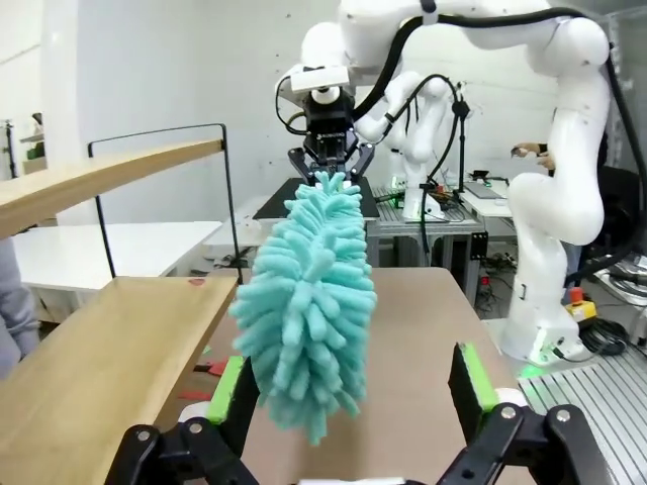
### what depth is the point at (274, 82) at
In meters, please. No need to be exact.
The depth is 3.05 meters.

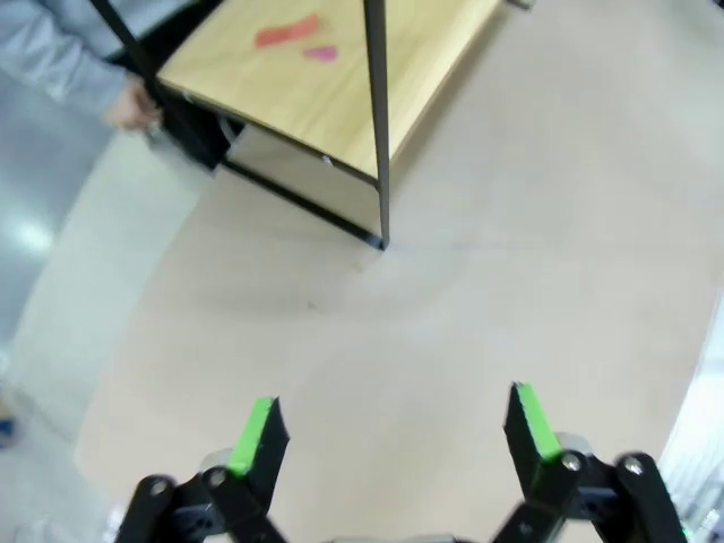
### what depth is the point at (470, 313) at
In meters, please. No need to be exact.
The depth is 0.38 meters.

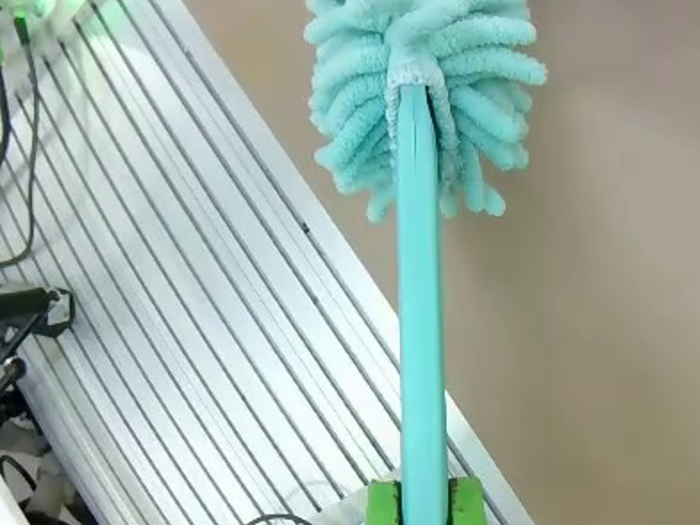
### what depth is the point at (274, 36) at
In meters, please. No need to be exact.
The depth is 0.41 meters.

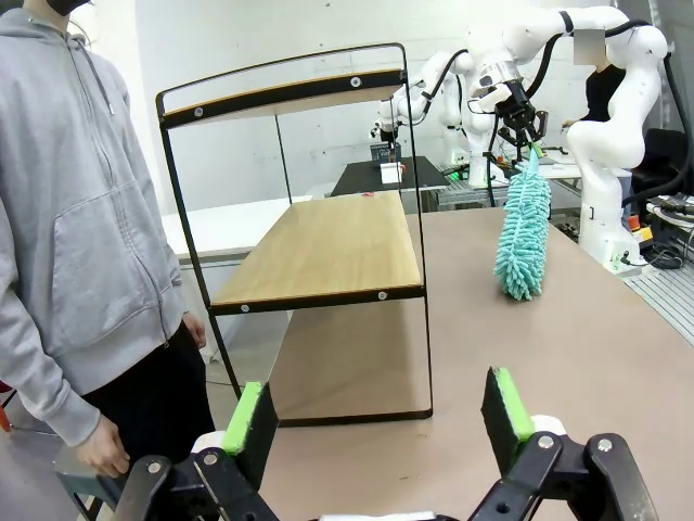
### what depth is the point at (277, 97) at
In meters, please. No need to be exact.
The depth is 0.28 meters.

